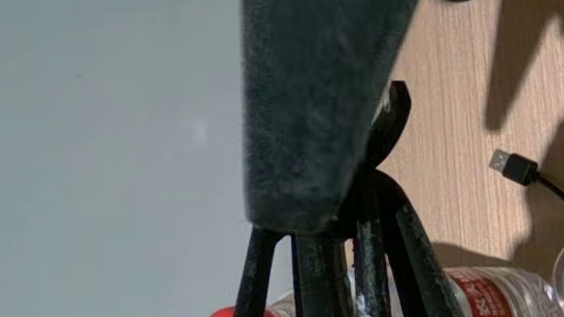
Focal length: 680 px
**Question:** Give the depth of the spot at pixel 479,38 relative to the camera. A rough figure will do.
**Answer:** Roughly 46 cm

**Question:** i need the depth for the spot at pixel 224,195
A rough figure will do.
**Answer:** Roughly 53 cm

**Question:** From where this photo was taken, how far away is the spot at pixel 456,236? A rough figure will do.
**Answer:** Roughly 46 cm

